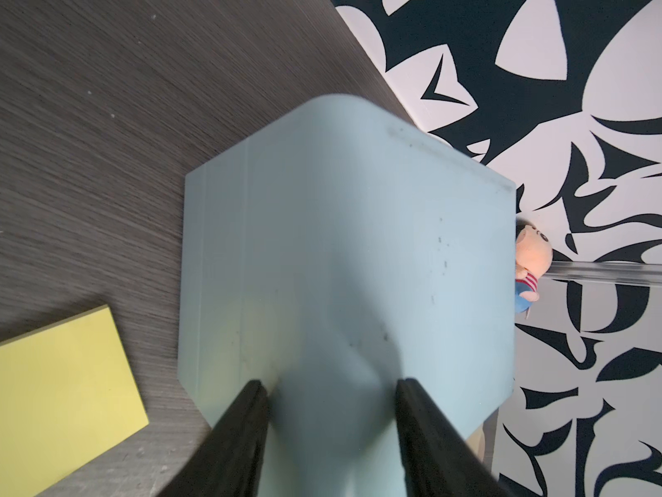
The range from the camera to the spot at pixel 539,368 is 69 cm.
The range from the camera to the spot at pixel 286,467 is 8 cm.
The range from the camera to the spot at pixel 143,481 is 19 cm.
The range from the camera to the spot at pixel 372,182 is 8 cm.
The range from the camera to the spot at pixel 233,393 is 11 cm.
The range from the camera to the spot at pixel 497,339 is 16 cm.
